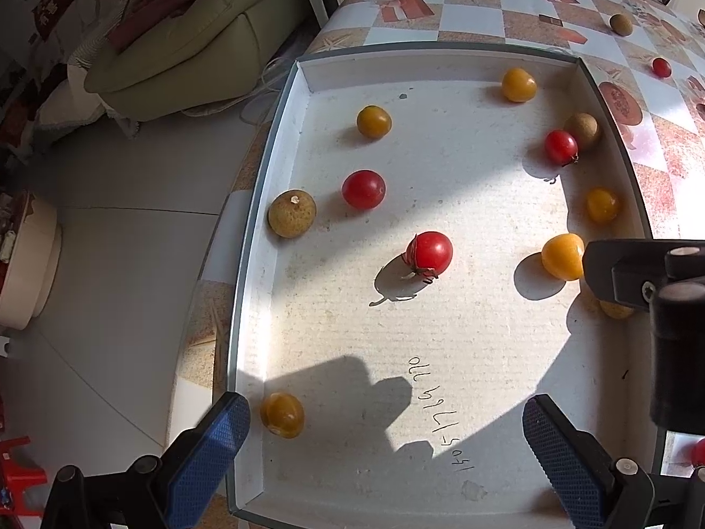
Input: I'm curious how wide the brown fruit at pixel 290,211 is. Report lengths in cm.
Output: Roughly 3 cm.
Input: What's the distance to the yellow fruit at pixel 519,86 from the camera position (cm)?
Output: I'd say 17 cm.
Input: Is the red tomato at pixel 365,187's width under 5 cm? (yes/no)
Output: Yes
